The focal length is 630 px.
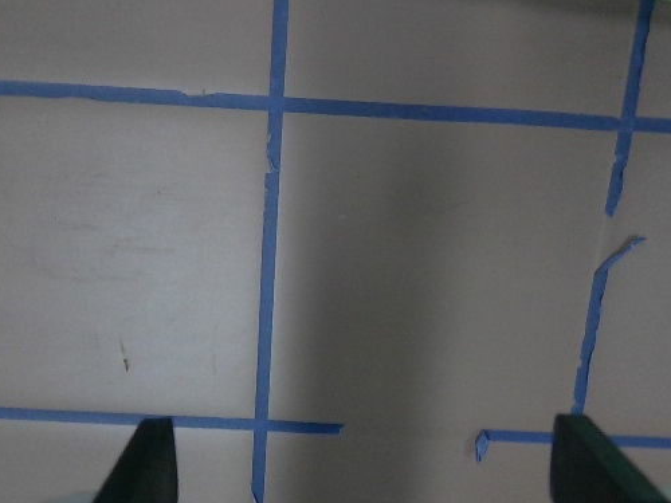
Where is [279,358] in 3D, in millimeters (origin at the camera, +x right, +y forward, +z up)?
(-41, 452, -78)

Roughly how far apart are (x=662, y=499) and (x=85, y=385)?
16.60 inches

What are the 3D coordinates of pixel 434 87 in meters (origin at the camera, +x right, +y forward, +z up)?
(0.065, 0.419, 0.107)

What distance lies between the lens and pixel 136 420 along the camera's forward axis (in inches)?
18.06

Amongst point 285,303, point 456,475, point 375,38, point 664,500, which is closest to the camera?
point 664,500

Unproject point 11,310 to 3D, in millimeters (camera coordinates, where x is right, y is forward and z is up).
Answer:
(-230, 438, -42)

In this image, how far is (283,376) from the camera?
45.5 cm

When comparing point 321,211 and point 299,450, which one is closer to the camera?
point 321,211

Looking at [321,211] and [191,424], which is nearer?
[321,211]

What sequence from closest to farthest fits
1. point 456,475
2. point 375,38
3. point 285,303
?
1. point 375,38
2. point 285,303
3. point 456,475

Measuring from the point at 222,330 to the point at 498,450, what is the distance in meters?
0.23

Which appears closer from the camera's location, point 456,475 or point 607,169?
point 607,169

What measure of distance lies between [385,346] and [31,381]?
26.0cm

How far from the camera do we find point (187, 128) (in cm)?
41.7

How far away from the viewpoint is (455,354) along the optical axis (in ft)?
1.50

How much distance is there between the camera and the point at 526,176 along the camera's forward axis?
0.43 metres

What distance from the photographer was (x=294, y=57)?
412mm

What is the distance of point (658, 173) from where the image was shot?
43.5 cm

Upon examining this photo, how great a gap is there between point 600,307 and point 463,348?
0.331 feet

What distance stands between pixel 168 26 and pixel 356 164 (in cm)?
15.0

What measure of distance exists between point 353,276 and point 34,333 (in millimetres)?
232

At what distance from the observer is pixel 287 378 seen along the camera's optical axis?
456mm

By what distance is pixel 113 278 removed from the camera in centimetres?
43.5
